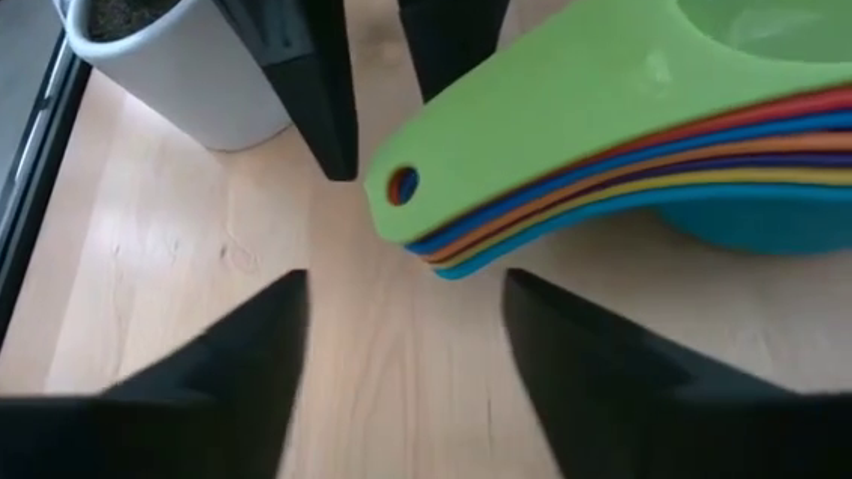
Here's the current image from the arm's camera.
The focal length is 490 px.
Question: how far up or down should you move the gripper, in its own frame, to line up on the white pot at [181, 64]?
(A) 4.4 centimetres up
(B) 4.4 centimetres down
Answer: A

Question: How much reach is still needed along the approach axis to get level with the white pot?
(A) 9.5 centimetres
(B) 5.3 centimetres
Answer: A

Question: left or right of the gripper, the green top handle?
(A) left
(B) right
Answer: B

Question: How far sideways must you move the gripper to be aligned with the white pot?
(A) 8.2 centimetres left
(B) 8.2 centimetres right
Answer: A

